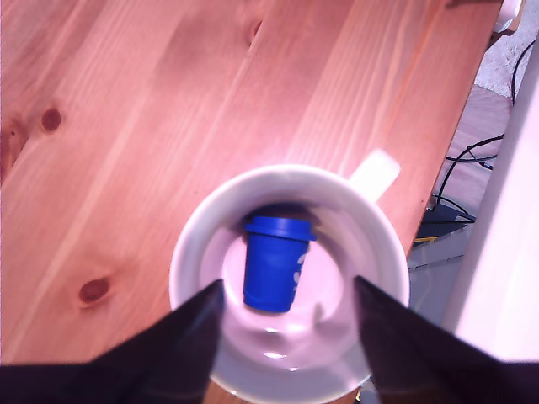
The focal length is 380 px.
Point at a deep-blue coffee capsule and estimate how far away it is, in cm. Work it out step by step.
Position in the image: (274, 263)
Edge pixels: (272, 313), (280, 217)
Size in the image = sqrt((280 - 272)^2 + (313 - 217)^2) = 96 px
Real size ≈ 4.6 cm
Distance from the camera = focal length * real size / size in the image = 380 * 4.6 / 96 = 18.2 cm
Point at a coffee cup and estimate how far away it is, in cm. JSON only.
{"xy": [197, 244], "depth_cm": 14.1}
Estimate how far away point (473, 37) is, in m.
0.24
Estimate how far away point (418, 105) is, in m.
0.23
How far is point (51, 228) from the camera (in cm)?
21.4
